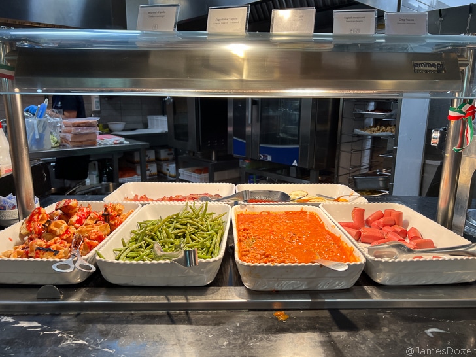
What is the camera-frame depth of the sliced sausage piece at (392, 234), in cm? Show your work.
Edges: (381, 229), (405, 240)
Physical size parallel to the image plane ~ 10.2 cm
Size in pixels = sqrt((405 - 381)**2 + (240 - 229)**2) = 26 px
Focal length ~ 340 px
Depth = focal length * physical size / size in pixels = 340 * 10.2 / 26 = 133.4 cm
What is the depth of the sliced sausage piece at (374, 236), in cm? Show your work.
Edges: (360, 235), (384, 235)
Physical size parallel to the image plane ~ 9.6 cm
Size in pixels = 384 - 360 = 24 px
Depth = focal length * physical size / size in pixels = 340 * 9.6 / 24 = 136.0 cm
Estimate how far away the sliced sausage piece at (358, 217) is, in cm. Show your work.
Edges: (359, 207), (359, 228)
Physical size parallel to the image plane ~ 9.3 cm
Size in pixels = 228 - 207 = 21 px
Depth = focal length * physical size / size in pixels = 340 * 9.3 / 21 = 150.6 cm
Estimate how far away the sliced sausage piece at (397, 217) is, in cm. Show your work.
Edges: (396, 210), (396, 225)
Physical size parallel to the image plane ~ 6.4 cm
Size in pixels = 225 - 210 = 15 px
Depth = focal length * physical size / size in pixels = 340 * 6.4 / 15 = 145.1 cm
